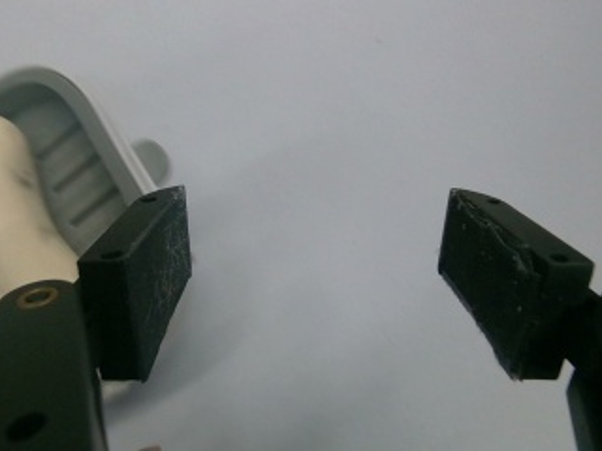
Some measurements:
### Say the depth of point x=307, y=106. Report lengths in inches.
Close to 9.5 in.

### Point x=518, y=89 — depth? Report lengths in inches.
10.9 in, roughly.

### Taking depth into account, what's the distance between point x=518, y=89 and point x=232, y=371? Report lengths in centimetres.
Somewhere around 25.4 cm.

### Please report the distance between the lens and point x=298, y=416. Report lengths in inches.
7.1 in from the camera.

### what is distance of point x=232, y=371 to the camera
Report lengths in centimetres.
Around 18.1 cm.

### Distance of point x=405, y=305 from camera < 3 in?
No

